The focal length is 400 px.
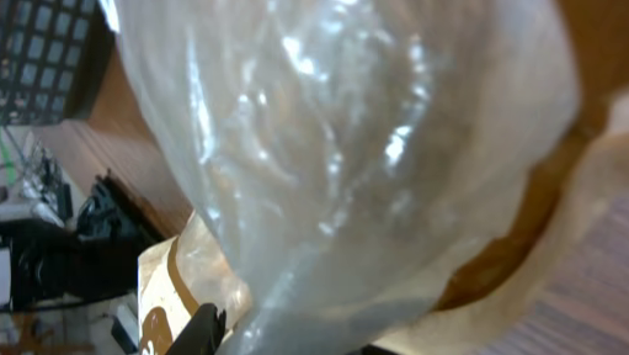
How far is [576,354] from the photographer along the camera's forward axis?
0.823 ft

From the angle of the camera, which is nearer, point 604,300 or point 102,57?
point 604,300

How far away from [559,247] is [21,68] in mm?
586

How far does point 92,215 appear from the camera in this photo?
1.646 ft

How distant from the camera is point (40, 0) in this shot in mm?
449

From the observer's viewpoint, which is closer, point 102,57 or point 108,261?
point 108,261

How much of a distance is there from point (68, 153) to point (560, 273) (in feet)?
2.18

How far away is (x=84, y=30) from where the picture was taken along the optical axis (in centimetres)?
50.6

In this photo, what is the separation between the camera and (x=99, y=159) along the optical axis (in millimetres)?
565

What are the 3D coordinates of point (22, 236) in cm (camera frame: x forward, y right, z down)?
(34.5, -26.3, 5.3)

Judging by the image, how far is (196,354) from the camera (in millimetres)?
67

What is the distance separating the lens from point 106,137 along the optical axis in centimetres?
55.4

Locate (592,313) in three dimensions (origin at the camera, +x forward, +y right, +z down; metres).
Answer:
(0.247, 0.168, 0.082)

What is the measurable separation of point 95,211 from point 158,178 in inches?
3.98

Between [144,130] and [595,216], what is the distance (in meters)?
0.47

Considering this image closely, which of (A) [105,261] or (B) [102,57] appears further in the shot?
(B) [102,57]

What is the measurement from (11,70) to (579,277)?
1.983ft

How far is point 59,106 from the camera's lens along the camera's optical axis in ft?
1.76

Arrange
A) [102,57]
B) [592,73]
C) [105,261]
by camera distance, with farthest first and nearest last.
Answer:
[102,57]
[105,261]
[592,73]

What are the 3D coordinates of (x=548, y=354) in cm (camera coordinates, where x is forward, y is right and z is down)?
(25.9, 14.9, 11.3)

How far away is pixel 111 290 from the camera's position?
41.5 centimetres

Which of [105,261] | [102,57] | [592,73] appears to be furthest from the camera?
[102,57]

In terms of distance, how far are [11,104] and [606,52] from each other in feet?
1.99
